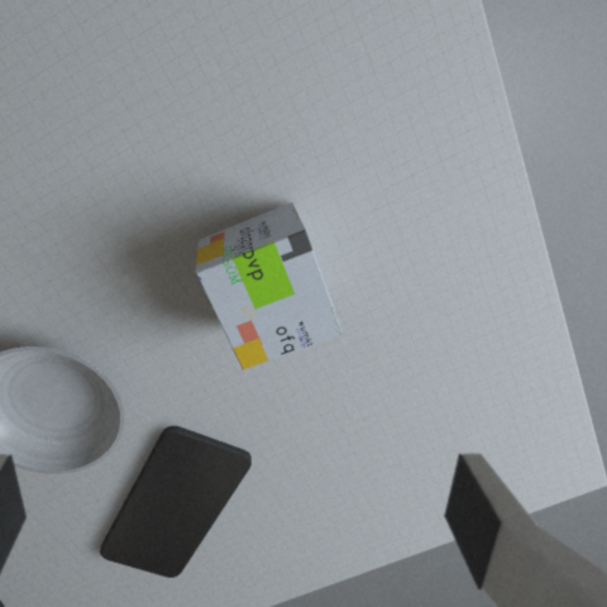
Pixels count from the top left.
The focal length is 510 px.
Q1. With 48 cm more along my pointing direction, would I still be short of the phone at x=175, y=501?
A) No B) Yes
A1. A

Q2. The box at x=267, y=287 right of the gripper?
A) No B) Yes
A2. B

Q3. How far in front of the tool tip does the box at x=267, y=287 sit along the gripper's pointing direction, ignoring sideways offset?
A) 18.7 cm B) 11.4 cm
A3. A

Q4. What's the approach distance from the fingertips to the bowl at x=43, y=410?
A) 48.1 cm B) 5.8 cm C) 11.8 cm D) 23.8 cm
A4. D

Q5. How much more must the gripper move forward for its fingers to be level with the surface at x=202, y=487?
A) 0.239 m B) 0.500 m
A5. A

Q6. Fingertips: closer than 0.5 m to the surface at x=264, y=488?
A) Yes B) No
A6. A

